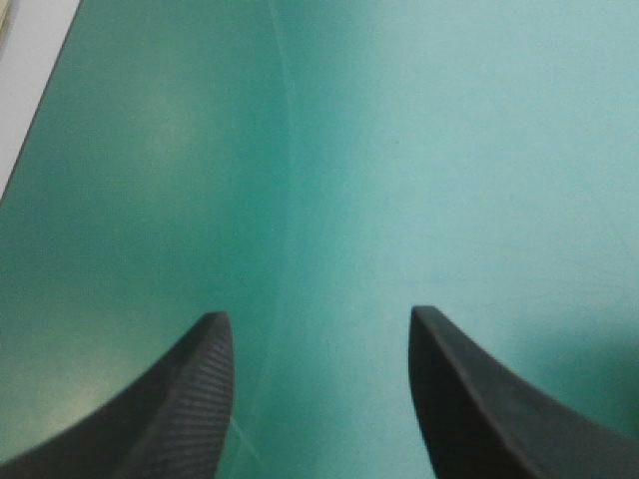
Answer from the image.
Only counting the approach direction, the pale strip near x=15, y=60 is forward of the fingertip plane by 29.5cm.
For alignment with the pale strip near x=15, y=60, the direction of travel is left.
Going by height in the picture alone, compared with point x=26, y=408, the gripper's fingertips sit higher.
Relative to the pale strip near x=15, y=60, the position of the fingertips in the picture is lower.
